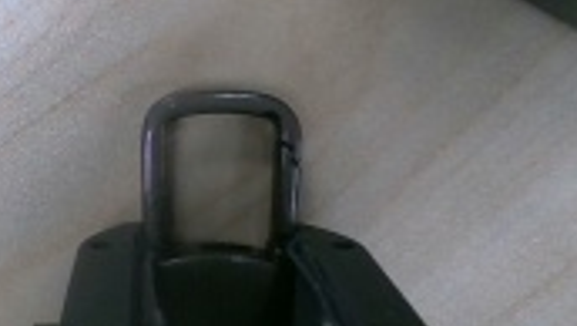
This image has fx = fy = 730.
Input: Depth ordering question: the surface at (330, 189) in front of the surface at (166, 307) relative to the camera?
Output: no
Input: Quick one: depth of the surface at (98, 199)? Use mm.
Output: 100
Input: Measure how far the surface at (98, 199) and the surface at (263, 115) are from each other. Use mm.
Output: 25
